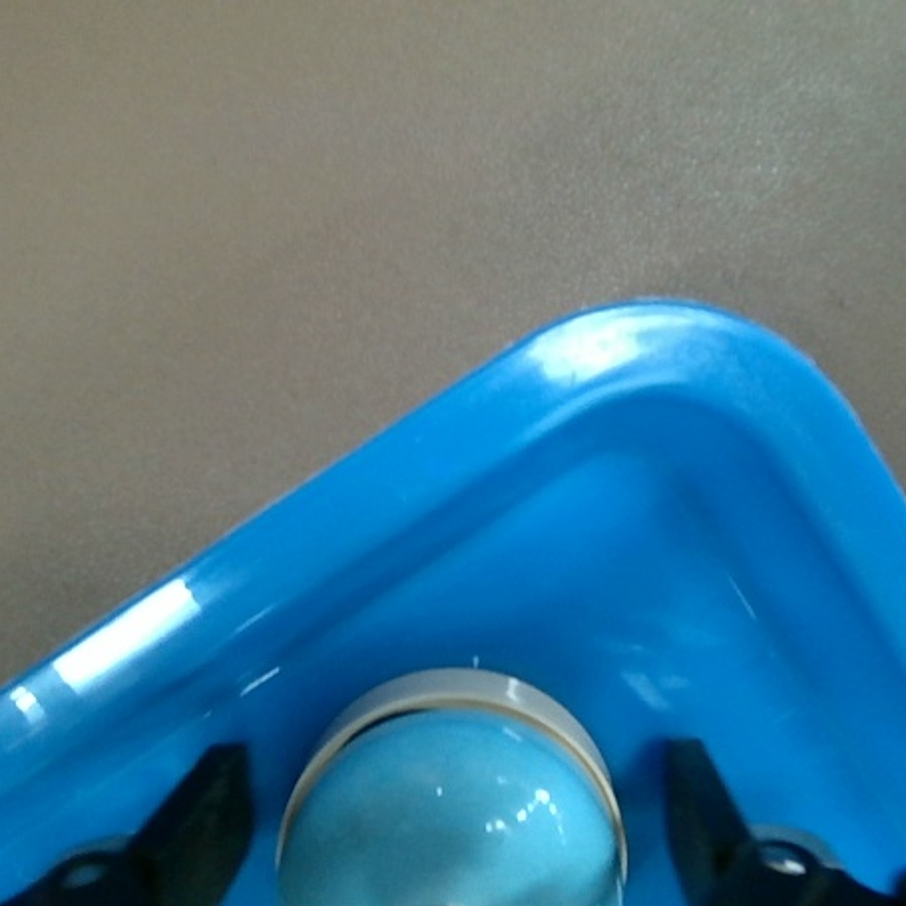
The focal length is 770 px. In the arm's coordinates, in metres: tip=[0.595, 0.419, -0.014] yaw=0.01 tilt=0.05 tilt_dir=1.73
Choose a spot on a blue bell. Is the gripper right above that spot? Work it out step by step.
Blue bell: at (454, 825)
Where the gripper would land: (455, 761)
Offset right in the image: about 0.003 m
Offset up in the image: about 0.010 m, after correcting for the viewing angle (in raw pixels, the point is below the landing spot)
Image right, in the arm's axes = (cos(yaw), sin(yaw)) = (cos(0.01), sin(0.01)) = (1.000, 0.010)
Image up, in the arm's axes = (-sin(yaw), cos(yaw)) = (-0.010, 1.000)
Move = offset right * image right + offset up * image up = 0.003 * (1.000, 0.010) + 0.010 * (-0.010, 1.000) = (0.003, 0.010) m
New position = tip + move = (0.595, 0.419) + (0.003, 0.010) = (0.598, 0.429) m
Length of the move = sqrt(0.003^2 + 0.010^2) = 0.010 m
Lined up (within 0.02 m)? 0.010 < 0.02, so yes
